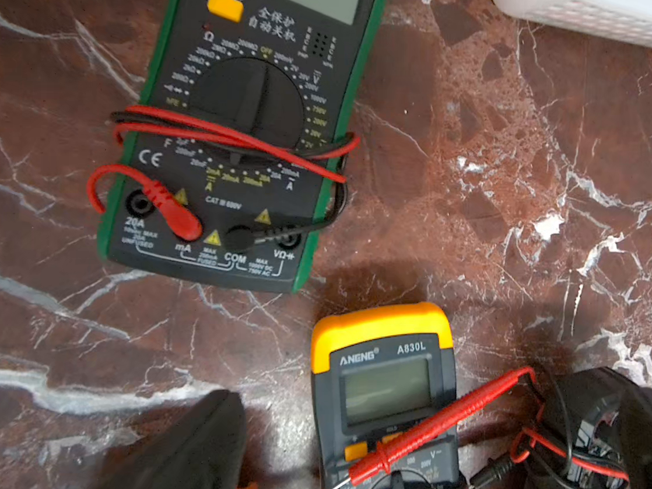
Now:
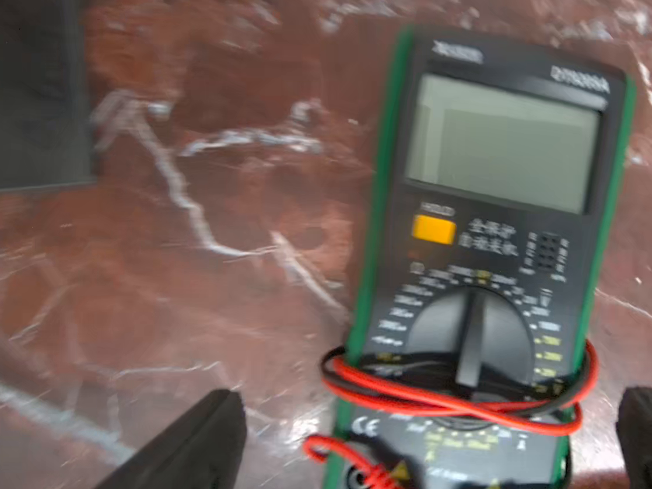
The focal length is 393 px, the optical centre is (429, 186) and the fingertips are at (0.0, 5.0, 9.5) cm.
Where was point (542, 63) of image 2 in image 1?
out of view
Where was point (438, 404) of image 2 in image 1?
[219, 131]
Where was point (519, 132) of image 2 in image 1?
out of view
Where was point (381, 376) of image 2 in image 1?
[168, 108]
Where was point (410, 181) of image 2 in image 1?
out of view
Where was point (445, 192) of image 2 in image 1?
out of view
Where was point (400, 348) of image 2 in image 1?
[188, 97]
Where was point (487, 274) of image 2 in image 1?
[269, 51]
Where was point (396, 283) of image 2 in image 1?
[189, 45]
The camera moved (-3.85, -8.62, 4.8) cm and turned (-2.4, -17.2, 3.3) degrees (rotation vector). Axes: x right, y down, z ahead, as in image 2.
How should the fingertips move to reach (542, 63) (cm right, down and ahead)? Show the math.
In image 1: out of view, so can't triangulate
Depth by eye ≈ 13.3 cm
Right of the camera ≈ 3.8 cm
Down from the camera ≈ -3.9 cm
From the fingertips = (right, down, depth) - fingertips = (3.8, -3.9, 13.3) - (0.0, 5.0, 9.5) = (3.8, -8.9, 3.8) cm
Is that point where the fingertips would close? no
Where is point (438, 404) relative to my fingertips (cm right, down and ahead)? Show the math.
In image 1: (219, 131)
Lens distortion: small
With the camera's turn undone = (219, 131) rotated by (2.4, 17.2, -3.3) degrees = (350, 128)
Shift in y = 128 - 404 = -276 px
Pixels from centre = 128 - 186 = -58 px
Depth = (focal length * move down - pixels from centre * move ahead) / shift = (393 * (-8.62) - (-58) * 4.8) / (-276) = (-3387.66 - (-278.4)) / (-276) = -3109.26 / (-276) = 11.3 cm
Right of the camera ≈ 0.3 cm
Down from the camera ≈ 5.9 cm
From the fingertips = (right, down, depth) - fingertips = (0.3, 5.9, 11.3) - (0.0, 5.0, 9.5) = (0.3, 0.9, 1.8) cm
Is that point where the fingertips would close? maybe
